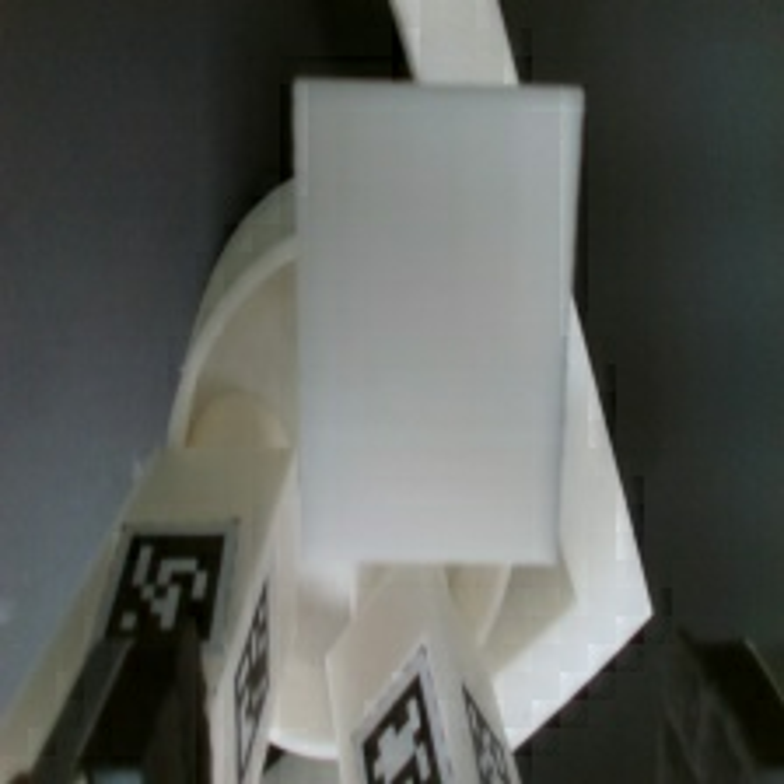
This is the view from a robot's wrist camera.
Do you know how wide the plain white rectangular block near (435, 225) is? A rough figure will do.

roughly 3 centimetres

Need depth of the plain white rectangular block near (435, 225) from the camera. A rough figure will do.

roughly 7 centimetres

